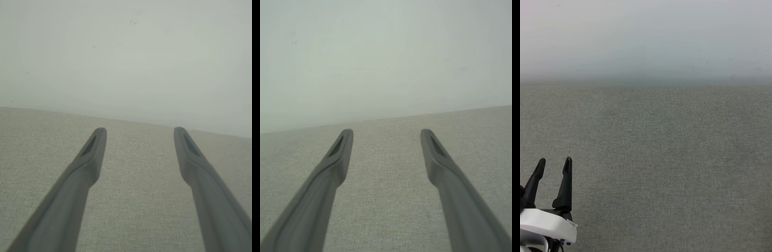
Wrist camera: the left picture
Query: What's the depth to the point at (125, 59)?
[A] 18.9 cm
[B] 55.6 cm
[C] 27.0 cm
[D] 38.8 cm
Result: B
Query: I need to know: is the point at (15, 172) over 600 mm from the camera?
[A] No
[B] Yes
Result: A
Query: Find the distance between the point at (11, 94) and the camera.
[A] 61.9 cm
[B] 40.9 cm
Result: A
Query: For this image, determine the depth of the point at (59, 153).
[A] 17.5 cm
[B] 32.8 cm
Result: B
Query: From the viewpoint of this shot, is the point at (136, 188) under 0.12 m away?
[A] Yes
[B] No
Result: B
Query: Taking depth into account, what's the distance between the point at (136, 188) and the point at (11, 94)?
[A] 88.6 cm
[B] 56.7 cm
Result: B
